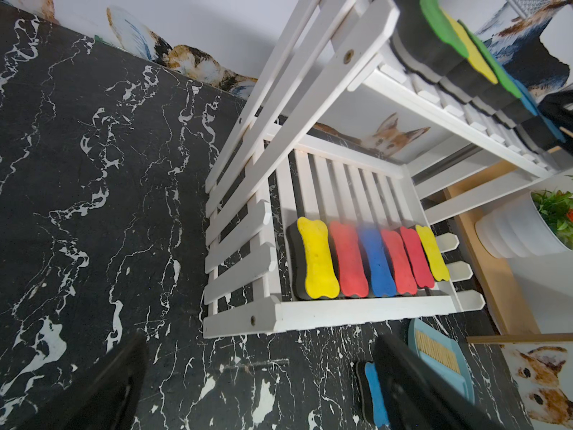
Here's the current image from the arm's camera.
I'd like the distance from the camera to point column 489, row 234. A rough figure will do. 61 centimeters
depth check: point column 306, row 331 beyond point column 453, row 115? yes
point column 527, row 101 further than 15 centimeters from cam yes
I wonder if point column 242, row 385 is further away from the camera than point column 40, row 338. yes
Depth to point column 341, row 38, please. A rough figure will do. 14 centimeters
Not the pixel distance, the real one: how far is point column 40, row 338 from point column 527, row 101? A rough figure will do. 47 centimeters
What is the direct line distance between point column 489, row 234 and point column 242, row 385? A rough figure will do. 63 centimeters
